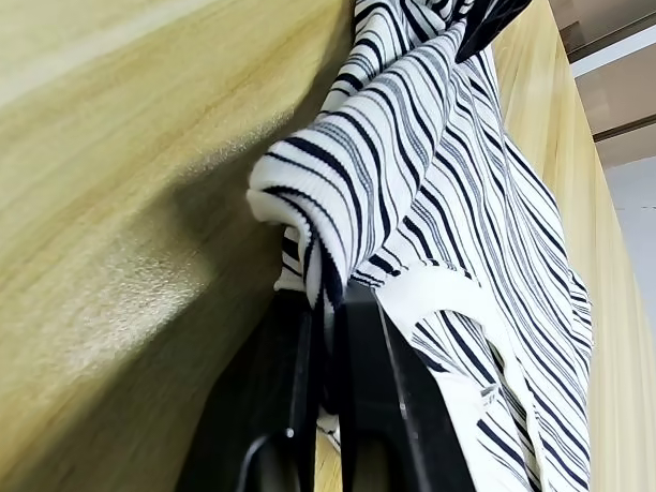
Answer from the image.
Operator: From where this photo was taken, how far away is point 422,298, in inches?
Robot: It's about 4.8 inches away.
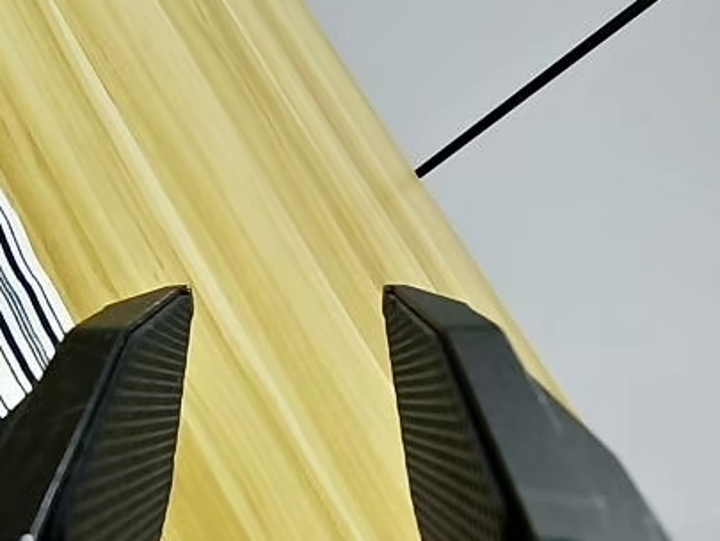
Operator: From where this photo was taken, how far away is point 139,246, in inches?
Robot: It's about 11.2 inches away.
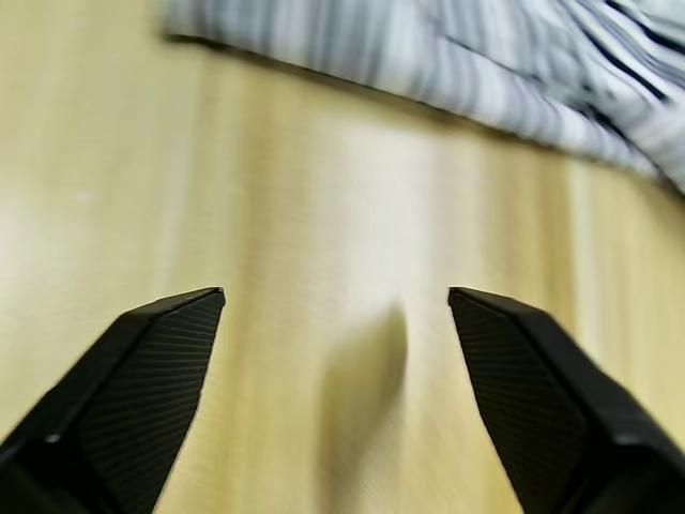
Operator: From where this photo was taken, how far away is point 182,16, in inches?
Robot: It's about 4.9 inches away.
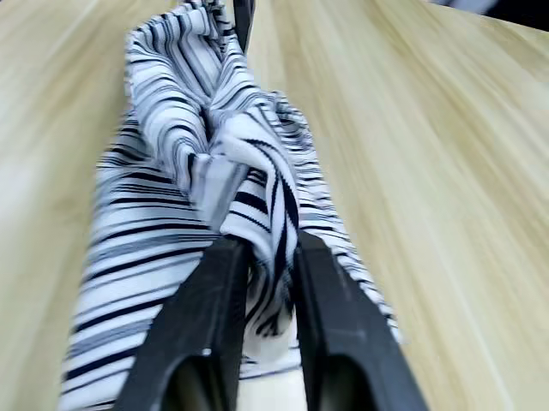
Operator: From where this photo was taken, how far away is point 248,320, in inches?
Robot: It's about 3.5 inches away.
